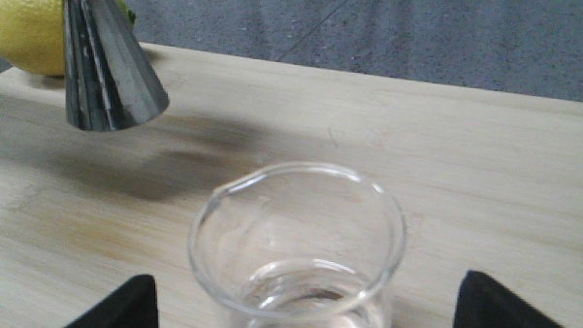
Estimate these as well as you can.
- I'm trying to aim at the jigger — tell me the sideways and up/down shift. Measure in centimetres. Round it. Just the number. Use signs: + is left and up.
= 8, 4
- From the fingertips, how far forward (along the gripper axis) is the jigger, in centimetres? Round it. Just the number.
= 9
